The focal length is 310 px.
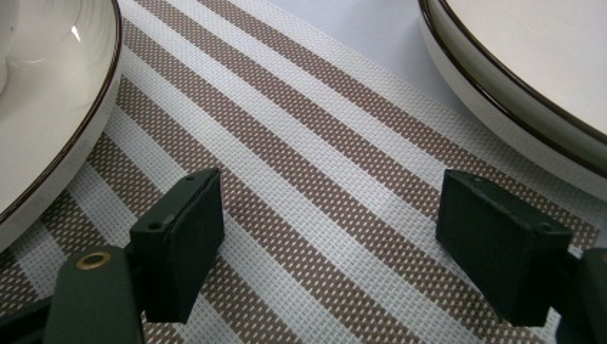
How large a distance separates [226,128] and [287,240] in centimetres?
5.2

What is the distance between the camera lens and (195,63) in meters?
0.141

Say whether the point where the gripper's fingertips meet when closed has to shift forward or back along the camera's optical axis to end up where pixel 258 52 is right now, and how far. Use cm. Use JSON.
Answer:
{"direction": "forward", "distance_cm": 3.2}

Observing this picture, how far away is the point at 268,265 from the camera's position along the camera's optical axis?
9.7 centimetres

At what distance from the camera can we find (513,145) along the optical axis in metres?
0.098

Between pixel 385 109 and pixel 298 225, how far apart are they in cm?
6.2

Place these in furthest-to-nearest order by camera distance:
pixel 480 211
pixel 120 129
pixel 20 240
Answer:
1. pixel 120 129
2. pixel 20 240
3. pixel 480 211

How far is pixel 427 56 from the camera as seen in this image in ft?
0.476

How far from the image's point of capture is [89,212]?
4.16 inches

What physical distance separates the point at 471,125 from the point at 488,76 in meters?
0.039

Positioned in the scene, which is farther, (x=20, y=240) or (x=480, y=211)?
(x=20, y=240)

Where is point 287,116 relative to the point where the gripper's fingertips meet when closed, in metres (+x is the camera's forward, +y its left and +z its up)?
(0.013, 0.016, 0.030)

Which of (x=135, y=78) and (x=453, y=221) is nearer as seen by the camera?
(x=453, y=221)

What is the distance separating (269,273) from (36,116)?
106mm

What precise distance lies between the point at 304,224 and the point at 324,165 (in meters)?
0.024

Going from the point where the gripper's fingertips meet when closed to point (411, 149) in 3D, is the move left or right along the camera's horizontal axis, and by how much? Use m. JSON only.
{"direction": "right", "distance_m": 0.032}

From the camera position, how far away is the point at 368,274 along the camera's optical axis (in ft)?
0.316

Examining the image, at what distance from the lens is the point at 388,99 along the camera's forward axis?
0.131 metres

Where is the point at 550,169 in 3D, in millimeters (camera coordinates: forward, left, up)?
(92, -74, 1)

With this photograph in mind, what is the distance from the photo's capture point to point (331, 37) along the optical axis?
0.151 meters

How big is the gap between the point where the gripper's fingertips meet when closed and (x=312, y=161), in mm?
13

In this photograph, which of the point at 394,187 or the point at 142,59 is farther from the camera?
the point at 142,59

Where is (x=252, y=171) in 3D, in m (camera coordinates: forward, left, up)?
(0.114, 0.019, 0.000)

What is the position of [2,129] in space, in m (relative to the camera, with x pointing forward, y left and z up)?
(0.113, 0.110, 0.016)

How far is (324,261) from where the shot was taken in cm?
9.8

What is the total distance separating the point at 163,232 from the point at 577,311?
2.99 inches

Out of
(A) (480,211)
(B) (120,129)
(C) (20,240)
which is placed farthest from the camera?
(B) (120,129)
